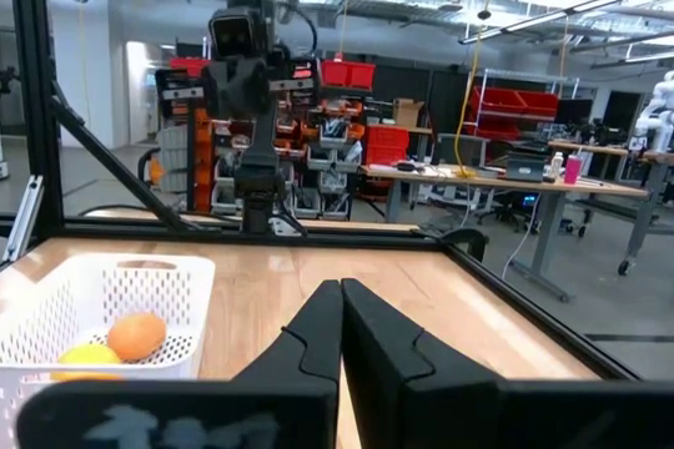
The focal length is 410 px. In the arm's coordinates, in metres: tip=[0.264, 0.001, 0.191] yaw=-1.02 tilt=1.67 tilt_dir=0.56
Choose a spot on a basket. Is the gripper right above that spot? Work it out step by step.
Basket: pixel (101, 287)
Spot straight below the gripper: below the picture
Offset right in the picture: about -0.212 m
Offset up in the picture: about 0.295 m
Picture right, in the arm's axes = (cos(yaw), sin(yaw)) = (cos(-1.02), sin(-1.02)) = (0.523, -0.852)
Picture up, in the arm's axes = (-sin(yaw), cos(yaw)) = (0.852, 0.523)
Move = offset right * picture right + offset up * picture up = -0.212 * (0.523, -0.852) + 0.295 * (0.852, 0.523) = (0.140, 0.335) m
Goal = tip + move = (0.264, 0.001) + (0.140, 0.335) = (0.404, 0.336) m
Length of the move = sqrt(0.140^2 + 0.335^2) = 0.363 m
Lined up (within 0.02 m)? 0.363 >= 0.02, so no
